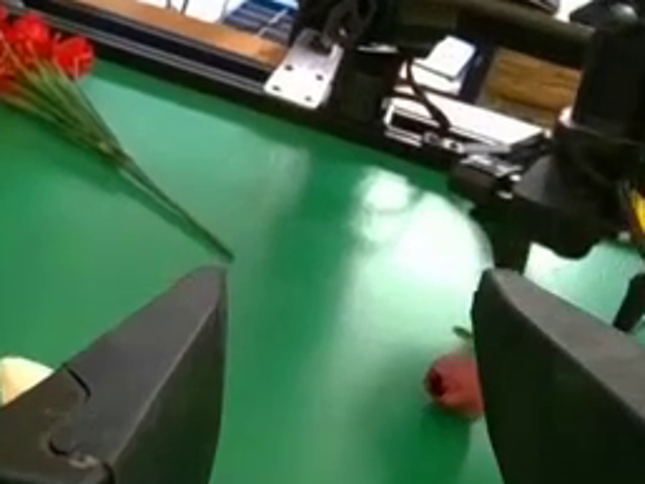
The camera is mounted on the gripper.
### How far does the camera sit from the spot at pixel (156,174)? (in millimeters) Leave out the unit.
605

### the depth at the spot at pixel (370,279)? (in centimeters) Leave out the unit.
57.3

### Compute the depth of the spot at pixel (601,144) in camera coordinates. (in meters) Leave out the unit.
0.470

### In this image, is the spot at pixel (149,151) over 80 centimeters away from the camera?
No.

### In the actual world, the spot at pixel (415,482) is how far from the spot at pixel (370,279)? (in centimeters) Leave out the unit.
16.6

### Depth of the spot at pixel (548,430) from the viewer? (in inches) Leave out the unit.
3.4

